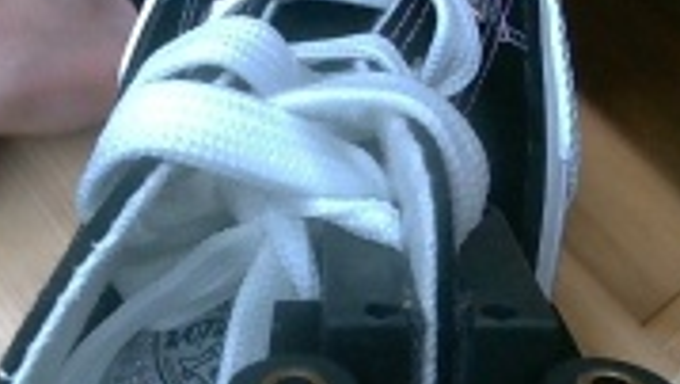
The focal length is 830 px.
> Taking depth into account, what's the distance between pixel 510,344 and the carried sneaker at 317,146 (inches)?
It comes to 1.3 inches.
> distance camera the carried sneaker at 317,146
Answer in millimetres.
That's 97 millimetres.
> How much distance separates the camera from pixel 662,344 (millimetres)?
It's roughly 316 millimetres from the lens.
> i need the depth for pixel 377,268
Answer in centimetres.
I'd estimate 9.1 centimetres.
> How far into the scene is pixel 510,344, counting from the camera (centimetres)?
8.0 centimetres or so.
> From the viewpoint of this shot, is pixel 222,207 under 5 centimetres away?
no
